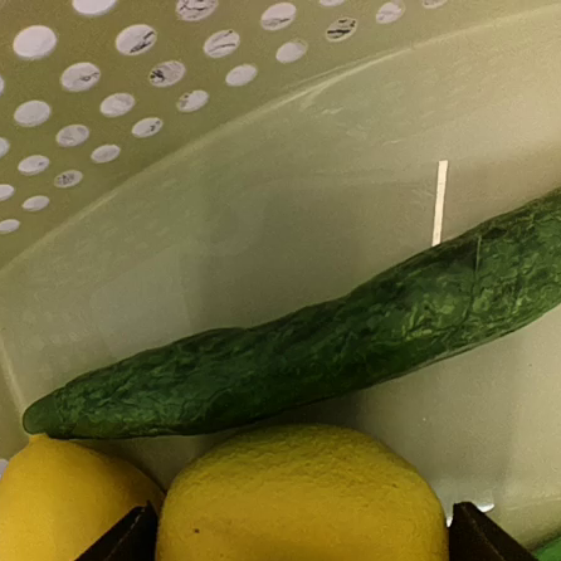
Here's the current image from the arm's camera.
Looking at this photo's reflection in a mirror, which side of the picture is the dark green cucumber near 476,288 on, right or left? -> left
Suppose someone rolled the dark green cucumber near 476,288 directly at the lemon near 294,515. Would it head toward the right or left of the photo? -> left
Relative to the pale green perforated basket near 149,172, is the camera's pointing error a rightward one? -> yes
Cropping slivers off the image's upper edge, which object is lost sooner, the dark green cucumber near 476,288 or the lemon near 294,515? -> the dark green cucumber
